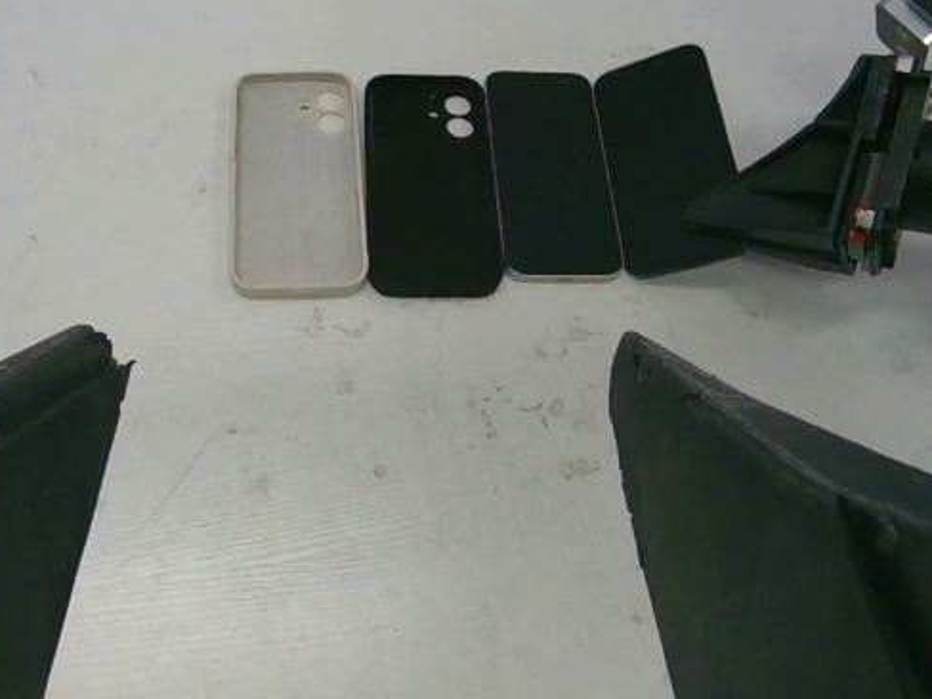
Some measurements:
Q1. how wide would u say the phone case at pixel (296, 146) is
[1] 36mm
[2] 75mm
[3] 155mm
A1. 2

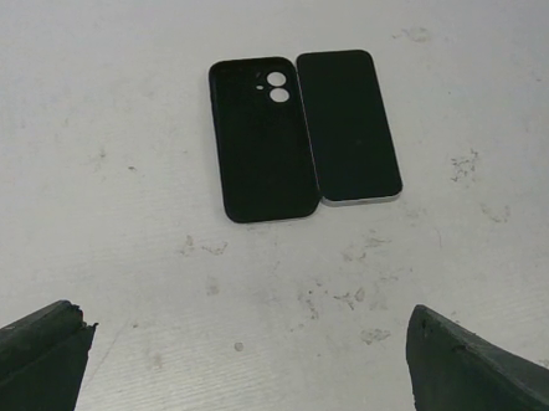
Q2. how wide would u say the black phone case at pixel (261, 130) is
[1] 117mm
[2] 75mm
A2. 2

